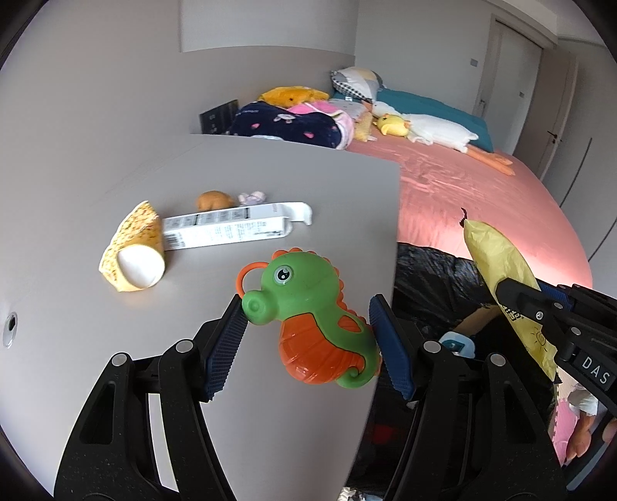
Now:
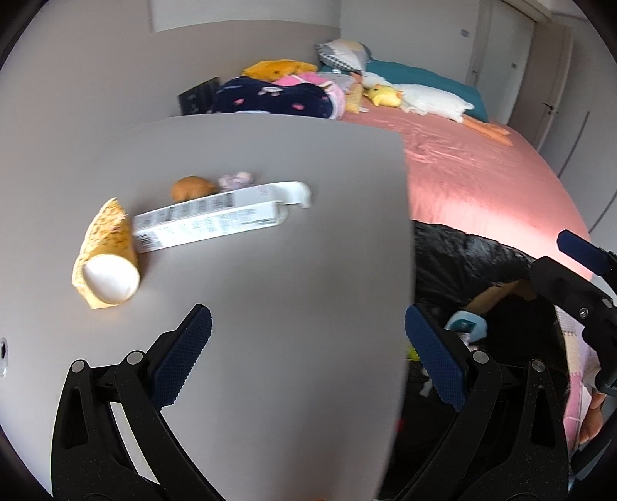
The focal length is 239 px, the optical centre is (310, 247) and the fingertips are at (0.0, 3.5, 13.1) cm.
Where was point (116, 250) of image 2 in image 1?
[149, 242]
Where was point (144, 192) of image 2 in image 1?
[169, 199]
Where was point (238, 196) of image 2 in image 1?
[254, 210]
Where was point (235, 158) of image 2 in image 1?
[251, 177]
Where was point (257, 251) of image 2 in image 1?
[266, 257]
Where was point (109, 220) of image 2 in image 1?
[141, 219]
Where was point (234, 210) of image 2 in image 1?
[249, 221]
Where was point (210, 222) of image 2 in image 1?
[229, 229]
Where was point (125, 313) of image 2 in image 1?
[148, 298]
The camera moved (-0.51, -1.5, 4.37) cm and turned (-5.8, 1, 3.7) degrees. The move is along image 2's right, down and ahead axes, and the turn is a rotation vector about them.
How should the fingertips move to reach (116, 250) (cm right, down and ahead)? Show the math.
Same point in image 1: (149, 242)
Lens distortion: too large to triangulate
Estimated depth ≈ 13.7 cm
Right of the camera ≈ -14.9 cm
Down from the camera ≈ 0.2 cm
Offset = (right, down, depth) - fingertips = (-14.9, 0.2, 13.7) - (0.0, 3.5, 13.1) = (-14.9, -3.3, 0.6) cm
Between the fingers? no
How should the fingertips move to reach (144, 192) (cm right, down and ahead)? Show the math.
Same point in image 1: (169, 199)
Lens distortion: too large to triangulate
Estimated depth ≈ 24.5 cm
Right of the camera ≈ -21.4 cm
Down from the camera ≈ -7.1 cm
Offset = (right, down, depth) - fingertips = (-21.4, -7.1, 24.5) - (0.0, 3.5, 13.1) = (-21.4, -10.6, 11.4) cm
Between the fingers? no
